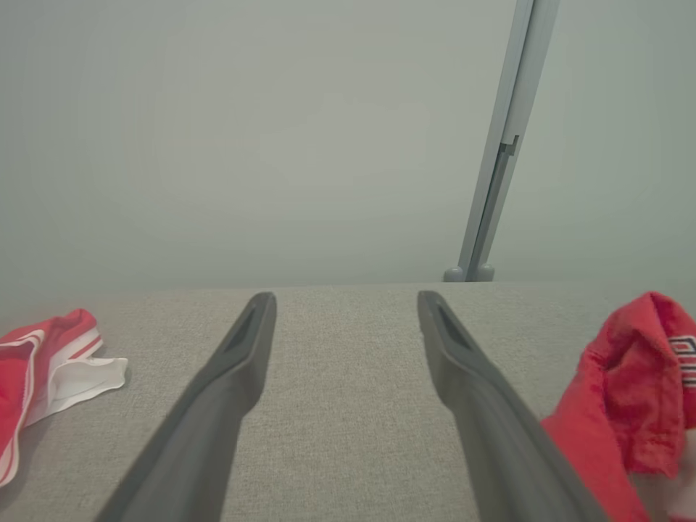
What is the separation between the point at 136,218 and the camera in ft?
2.038

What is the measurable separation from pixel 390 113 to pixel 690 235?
2.596 feet

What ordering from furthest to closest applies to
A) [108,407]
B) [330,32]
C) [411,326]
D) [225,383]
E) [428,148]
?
1. [428,148]
2. [330,32]
3. [411,326]
4. [108,407]
5. [225,383]

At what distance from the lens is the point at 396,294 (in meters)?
0.413

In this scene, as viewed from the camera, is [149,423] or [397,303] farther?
[397,303]

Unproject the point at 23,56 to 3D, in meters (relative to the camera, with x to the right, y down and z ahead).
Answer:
(-0.457, -0.290, 0.492)

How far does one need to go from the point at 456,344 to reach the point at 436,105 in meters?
0.611

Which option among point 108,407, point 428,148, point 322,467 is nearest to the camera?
point 322,467

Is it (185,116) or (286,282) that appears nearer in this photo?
(185,116)

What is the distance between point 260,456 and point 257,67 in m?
0.540

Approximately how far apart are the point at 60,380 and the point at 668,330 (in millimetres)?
374

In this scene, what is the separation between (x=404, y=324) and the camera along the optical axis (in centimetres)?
35.2

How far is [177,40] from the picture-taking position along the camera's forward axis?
51.9 centimetres

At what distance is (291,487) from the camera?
0.201m

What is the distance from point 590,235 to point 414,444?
0.763 m

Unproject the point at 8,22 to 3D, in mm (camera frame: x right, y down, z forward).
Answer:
(-463, -327, 470)

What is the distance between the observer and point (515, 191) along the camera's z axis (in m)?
0.713

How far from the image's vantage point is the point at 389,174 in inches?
25.71

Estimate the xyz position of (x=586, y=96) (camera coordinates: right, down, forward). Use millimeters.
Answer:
(435, -301, 640)

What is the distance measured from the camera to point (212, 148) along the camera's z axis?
0.592 metres

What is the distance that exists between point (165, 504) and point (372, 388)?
0.233 m

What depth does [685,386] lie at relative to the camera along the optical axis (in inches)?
5.74

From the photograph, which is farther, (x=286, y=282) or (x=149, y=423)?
(x=286, y=282)
